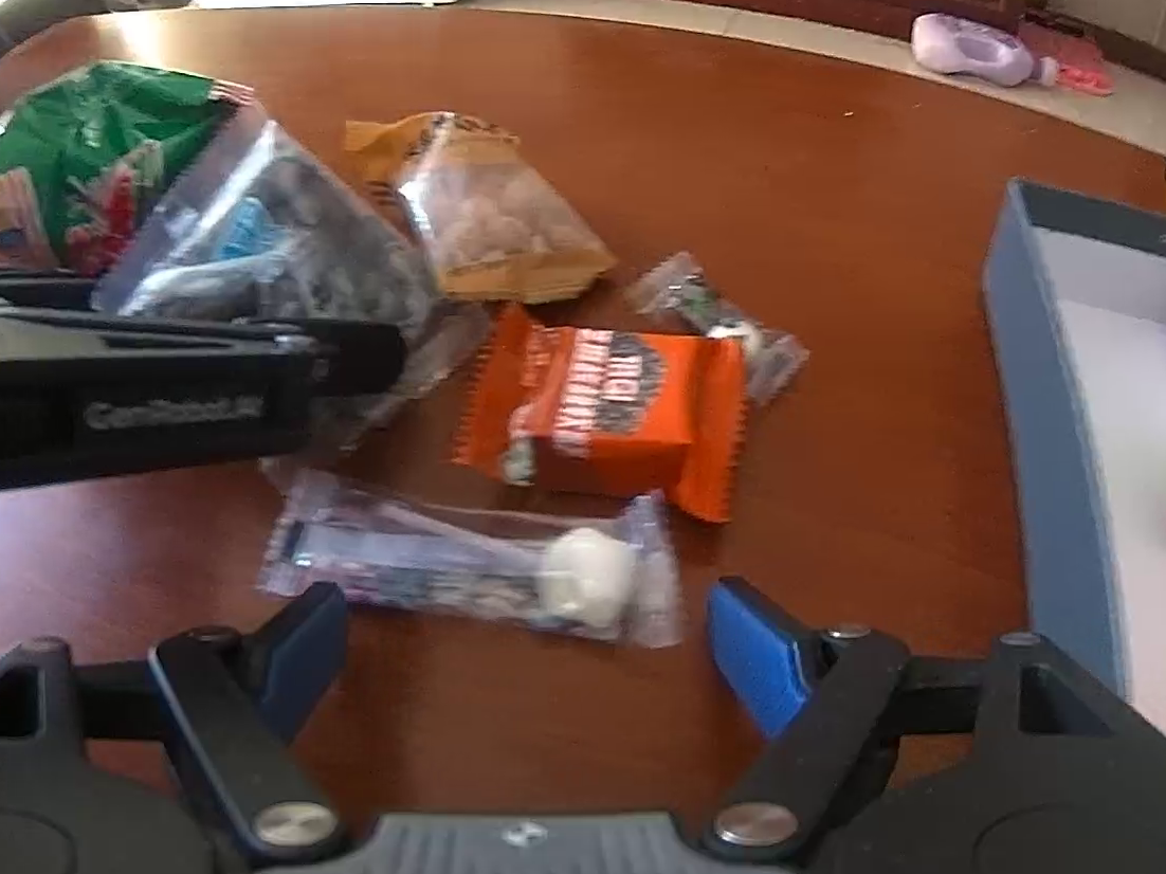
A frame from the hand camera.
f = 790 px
Q: The orange packet at <606, 412>, length end to end? Report lengths in centimetres. Just the number.
A: 6.6
Q: How far back from the lens is the orange packet at <606, 412>? Report lengths in centimetres. Just the number.
A: 17.7
Q: Range to the green snack bag at <59, 182>? Report lengths in centimetres. Just the number.
A: 21.8
